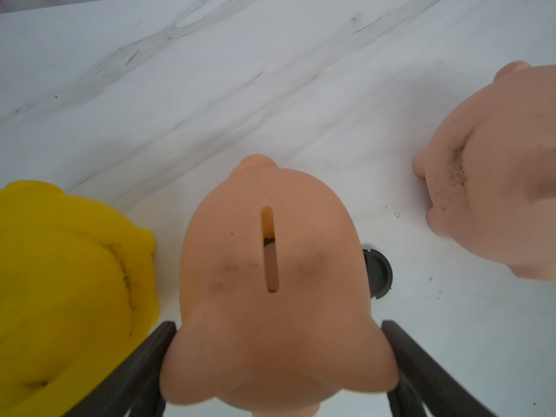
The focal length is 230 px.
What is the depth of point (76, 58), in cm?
23.5
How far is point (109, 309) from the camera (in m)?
0.117
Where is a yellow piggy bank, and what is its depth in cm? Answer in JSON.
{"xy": [53, 309], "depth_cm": 9.8}
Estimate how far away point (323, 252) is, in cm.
9.2
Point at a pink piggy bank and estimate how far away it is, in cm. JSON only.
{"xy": [514, 164], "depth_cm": 11.6}
